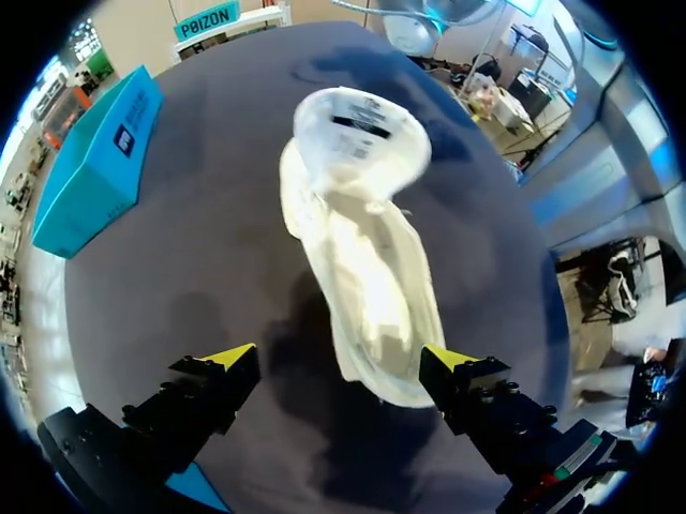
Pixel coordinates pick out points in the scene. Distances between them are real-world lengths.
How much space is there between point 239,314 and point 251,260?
6.2 cm

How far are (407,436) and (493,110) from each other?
238.6 cm

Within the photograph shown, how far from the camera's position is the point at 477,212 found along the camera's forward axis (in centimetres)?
27.4

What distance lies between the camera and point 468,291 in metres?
0.247

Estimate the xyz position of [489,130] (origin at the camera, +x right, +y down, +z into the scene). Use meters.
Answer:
(1.285, -1.148, 1.400)

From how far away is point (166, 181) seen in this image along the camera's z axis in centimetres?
26.7

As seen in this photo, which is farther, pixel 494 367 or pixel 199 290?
pixel 199 290

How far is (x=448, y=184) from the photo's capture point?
28.2 centimetres

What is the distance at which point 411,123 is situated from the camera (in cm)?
9.7

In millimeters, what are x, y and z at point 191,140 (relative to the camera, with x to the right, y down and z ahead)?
(-260, -211, 288)

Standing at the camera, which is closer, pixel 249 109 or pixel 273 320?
pixel 273 320

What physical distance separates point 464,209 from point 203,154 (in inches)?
15.76

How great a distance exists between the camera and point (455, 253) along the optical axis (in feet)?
0.845

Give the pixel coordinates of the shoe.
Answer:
(360, 236)

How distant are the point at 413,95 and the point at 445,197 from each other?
24.0 centimetres

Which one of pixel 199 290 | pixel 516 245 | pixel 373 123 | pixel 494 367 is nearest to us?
pixel 494 367

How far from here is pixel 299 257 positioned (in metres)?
0.248

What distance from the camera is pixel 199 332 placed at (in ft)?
0.723
